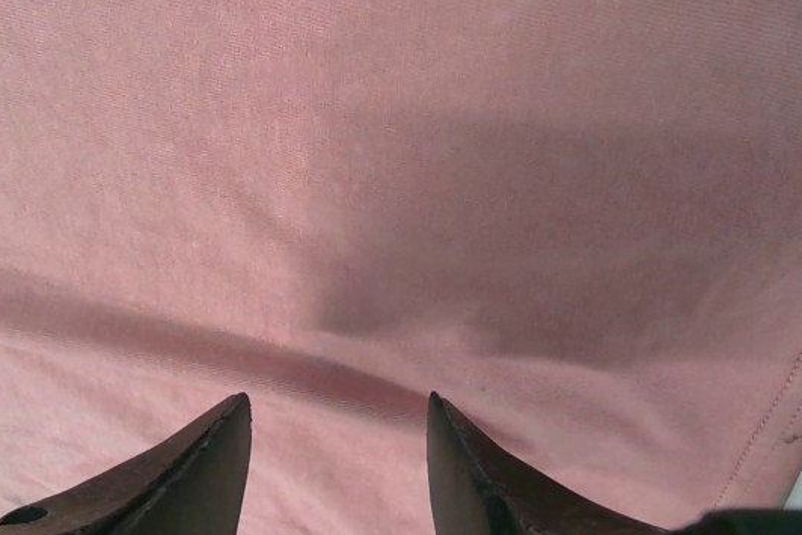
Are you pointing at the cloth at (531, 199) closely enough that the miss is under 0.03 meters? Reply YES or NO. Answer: NO.
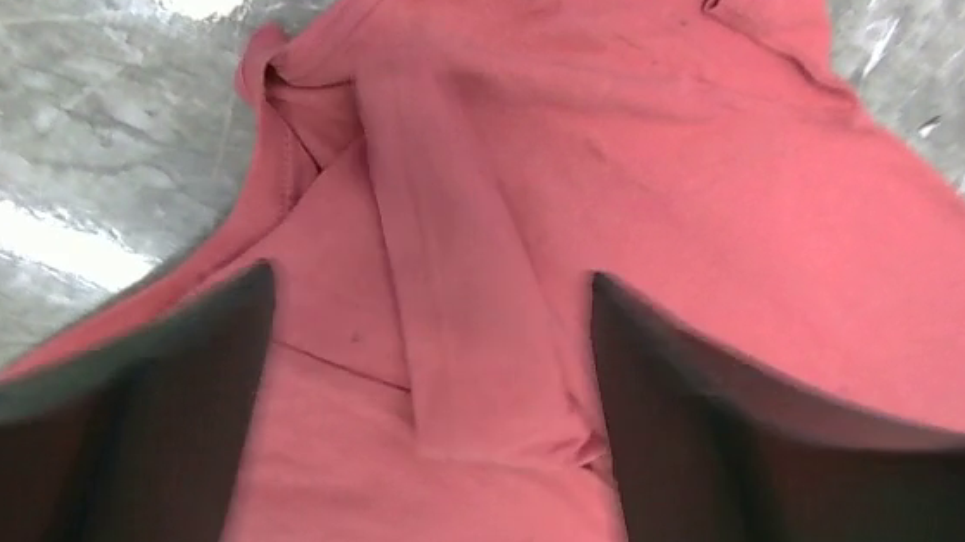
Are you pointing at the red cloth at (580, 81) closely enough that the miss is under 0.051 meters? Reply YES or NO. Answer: NO.
